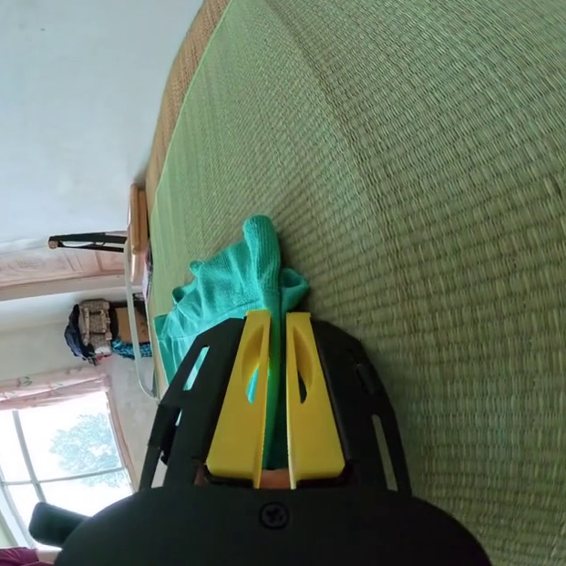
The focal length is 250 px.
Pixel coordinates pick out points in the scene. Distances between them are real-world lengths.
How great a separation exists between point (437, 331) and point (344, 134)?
0.141 m

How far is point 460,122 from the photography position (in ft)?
0.323

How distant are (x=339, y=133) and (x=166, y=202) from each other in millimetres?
723

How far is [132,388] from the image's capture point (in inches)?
129.24

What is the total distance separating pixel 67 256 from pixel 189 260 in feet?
6.915

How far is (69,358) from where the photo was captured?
283.9 cm

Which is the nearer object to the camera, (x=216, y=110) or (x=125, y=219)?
(x=216, y=110)

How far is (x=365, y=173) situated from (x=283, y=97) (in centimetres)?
14.3

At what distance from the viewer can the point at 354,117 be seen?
0.155 m

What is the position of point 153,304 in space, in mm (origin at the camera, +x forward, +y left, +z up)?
(1167, 642, -95)

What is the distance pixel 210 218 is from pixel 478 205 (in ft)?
1.258

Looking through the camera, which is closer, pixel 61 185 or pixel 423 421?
pixel 423 421

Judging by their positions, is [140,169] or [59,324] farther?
[59,324]

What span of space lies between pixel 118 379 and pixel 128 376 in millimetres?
166

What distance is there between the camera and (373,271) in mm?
152

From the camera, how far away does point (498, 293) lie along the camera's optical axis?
9.2 cm

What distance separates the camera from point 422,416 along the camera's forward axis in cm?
11.9

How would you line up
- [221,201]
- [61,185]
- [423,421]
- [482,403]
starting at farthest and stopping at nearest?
[61,185]
[221,201]
[423,421]
[482,403]

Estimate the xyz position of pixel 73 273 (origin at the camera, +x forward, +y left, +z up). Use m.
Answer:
(2.136, 2.177, 0.167)

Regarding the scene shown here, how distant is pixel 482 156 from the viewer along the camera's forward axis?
0.093 meters

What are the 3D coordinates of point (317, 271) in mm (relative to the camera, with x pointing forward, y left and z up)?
(200, -27, 10)

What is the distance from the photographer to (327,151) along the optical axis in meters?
0.179

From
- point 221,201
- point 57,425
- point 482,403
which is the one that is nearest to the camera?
point 482,403
